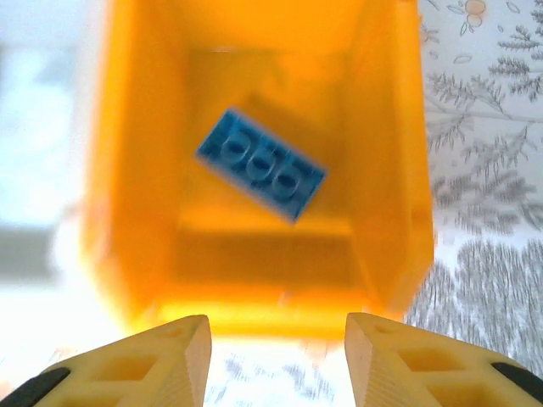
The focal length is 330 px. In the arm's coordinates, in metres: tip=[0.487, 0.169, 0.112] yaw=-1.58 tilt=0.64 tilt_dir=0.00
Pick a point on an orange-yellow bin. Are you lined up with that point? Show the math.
Orange-yellow bin: at (399, 170)
Going straight down, the gripper lands at: (277, 309)
Gap right in the image ≈ 0.048 m
Gap up in the image ≈ 0.052 m
Image right, in the arm's axes = (cos(yaw), sin(yaw)) = (cos(-1.58), sin(-1.58)) = (-0.009, -1.000)
Image up, in the arm's axes = (-sin(yaw), cos(yaw)) = (1.000, -0.009)
Move = gap right × image right + gap up × image up = 0.048 × (-0.009, -1.000) + 0.052 × (1.000, -0.009) = (0.052, -0.048) m
Goal = tip + move = (0.487, 0.169) + (0.052, -0.048) = (0.539, 0.121) m
Length of the move = √(0.052² + (-0.048)²) = 0.071 m
Lined up (within 0.02 m)? 0.071 ≥ 0.02, so no
